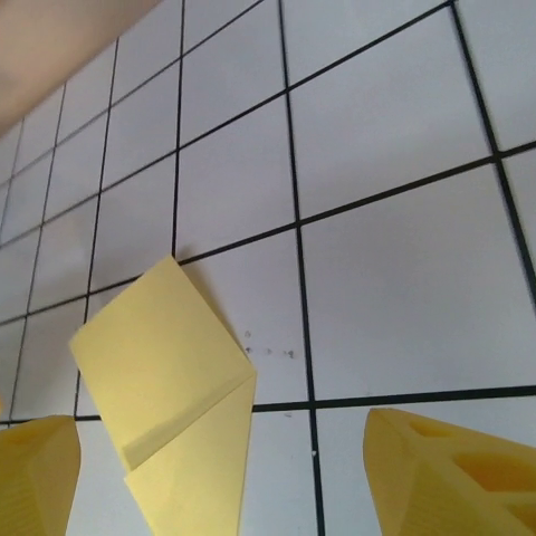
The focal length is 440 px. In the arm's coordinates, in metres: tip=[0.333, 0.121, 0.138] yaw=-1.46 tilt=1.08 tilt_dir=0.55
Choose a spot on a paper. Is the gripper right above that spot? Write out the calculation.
Paper: at (170, 380)
Spot straight below the gripper: (411, 459)
Error right in the picture ≈ -0.133 m
Error up in the picture ≈ 0.053 m
Picture right, in the arm's axes = (cos(yaw), sin(yaw)) = (cos(-1.46), sin(-1.46)) = (0.111, -0.994)
Picture up, in the arm's axes = (-sin(yaw), cos(yaw)) = (0.994, 0.111)
Move = error right × picture right + error up × picture up = -0.133 × (0.111, -0.994) + 0.053 × (0.994, 0.111) = (0.038, 0.138) m
New position = tip + move = (0.333, 0.121) + (0.038, 0.138) = (0.371, 0.259) m
Distance to move = √(0.038² + 0.138²) = 0.143 m
Lined up (within 0.02 m)? 0.143 ≥ 0.02, so no
